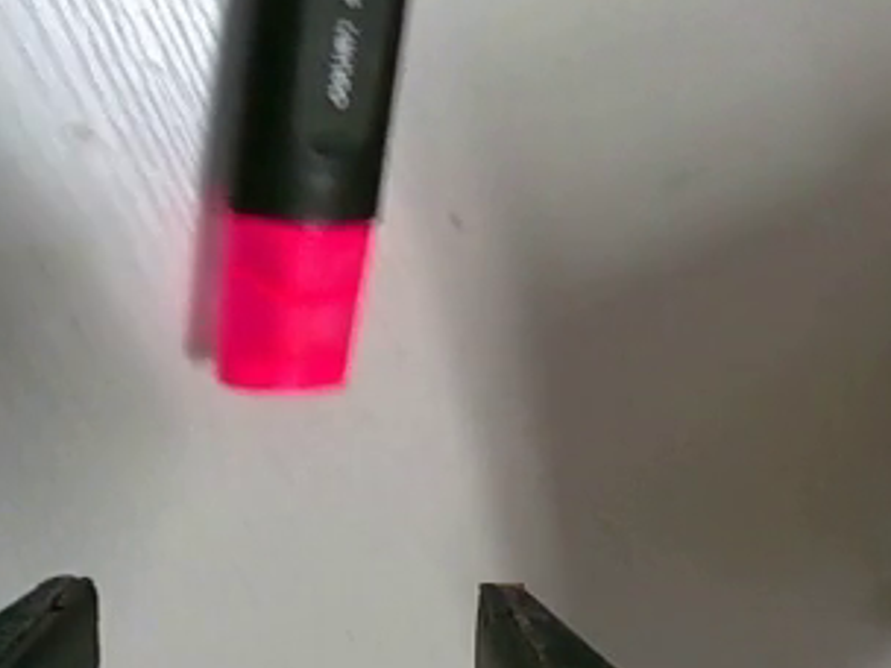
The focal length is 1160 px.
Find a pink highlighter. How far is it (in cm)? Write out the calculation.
Pixel: (315, 27)
Edges: (217, 60), (394, 85)
Size in the image = √((394 - 217)² + (85 - 60)²) = 179 px
Actual size ≈ 3.0 cm
Depth = focal length × actual size / size in the image = 1160 × 3.0 / 179 = 19.4 cm
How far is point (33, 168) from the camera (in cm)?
18.9
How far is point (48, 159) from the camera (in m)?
0.189
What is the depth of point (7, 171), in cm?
18.7
